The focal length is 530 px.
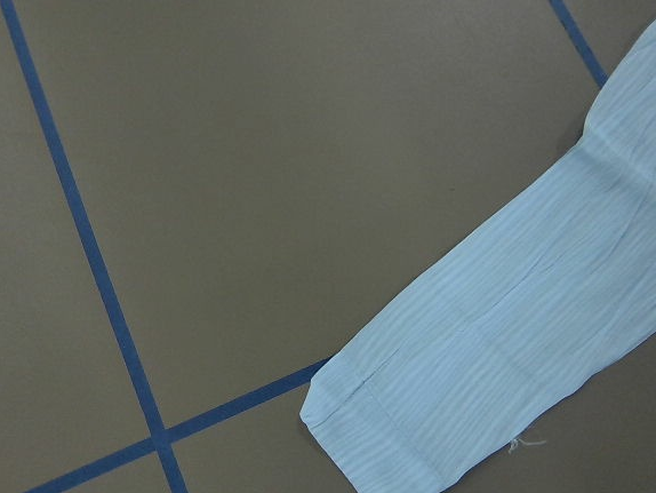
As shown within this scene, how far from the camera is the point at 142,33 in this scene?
0.418m

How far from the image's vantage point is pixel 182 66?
0.412 m

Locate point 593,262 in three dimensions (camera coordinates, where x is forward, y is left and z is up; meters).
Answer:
(0.376, -0.188, -0.011)

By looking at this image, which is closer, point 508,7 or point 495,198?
point 495,198

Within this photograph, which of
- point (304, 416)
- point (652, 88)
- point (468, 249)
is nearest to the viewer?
point (304, 416)

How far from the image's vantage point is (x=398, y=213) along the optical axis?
0.386m

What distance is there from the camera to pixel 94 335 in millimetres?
367

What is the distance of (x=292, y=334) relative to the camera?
14.45 inches

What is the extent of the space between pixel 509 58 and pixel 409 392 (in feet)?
0.862

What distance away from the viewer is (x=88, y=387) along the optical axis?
359 millimetres

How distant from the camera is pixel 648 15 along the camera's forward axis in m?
0.420

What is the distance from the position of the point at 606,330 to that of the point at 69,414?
37.1 centimetres

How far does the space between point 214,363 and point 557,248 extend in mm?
254

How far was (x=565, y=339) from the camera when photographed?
36.4 cm

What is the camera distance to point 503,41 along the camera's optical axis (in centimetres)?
41.6

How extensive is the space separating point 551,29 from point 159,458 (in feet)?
1.400

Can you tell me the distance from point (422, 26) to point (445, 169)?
11.8cm

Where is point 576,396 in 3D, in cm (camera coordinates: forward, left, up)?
(35.7, -16.8, -10.1)

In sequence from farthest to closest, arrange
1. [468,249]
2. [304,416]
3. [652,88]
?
[652,88], [468,249], [304,416]

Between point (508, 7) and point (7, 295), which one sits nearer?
point (7, 295)

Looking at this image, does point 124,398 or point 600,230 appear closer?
point 124,398

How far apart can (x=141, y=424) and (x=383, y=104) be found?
0.286 metres

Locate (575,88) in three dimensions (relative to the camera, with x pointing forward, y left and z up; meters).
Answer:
(0.407, -0.188, 0.120)
